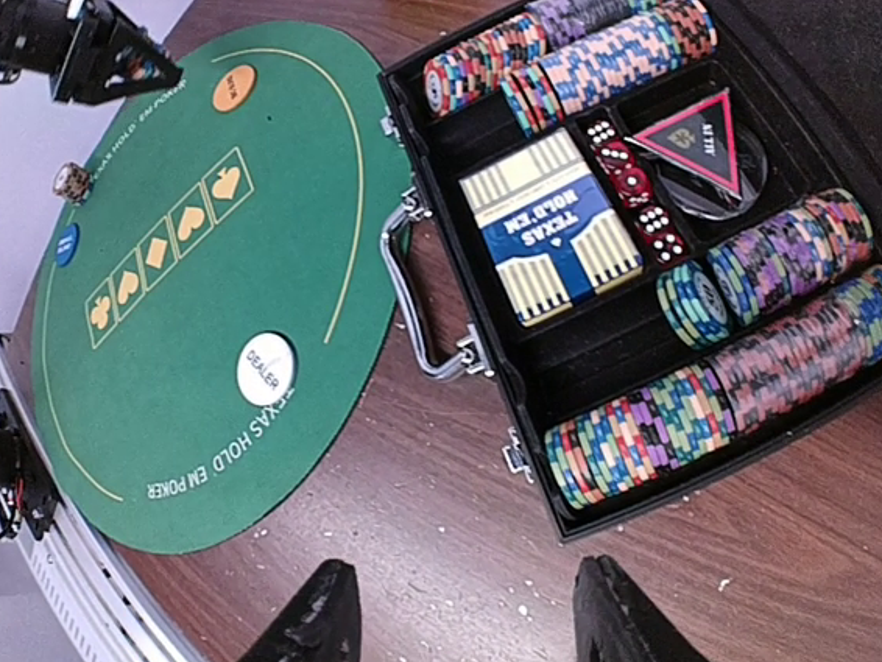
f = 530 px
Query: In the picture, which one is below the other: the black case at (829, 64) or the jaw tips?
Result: The jaw tips appear below the black case at (829, 64) in the picture.
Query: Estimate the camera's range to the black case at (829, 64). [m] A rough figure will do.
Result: The depth of the black case at (829, 64) is 0.20 meters.
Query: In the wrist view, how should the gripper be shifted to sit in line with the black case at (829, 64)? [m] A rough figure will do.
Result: To line the gripper up with the black case at (829, 64), it should move 0.18 meters to the right and 0.12 meters up.
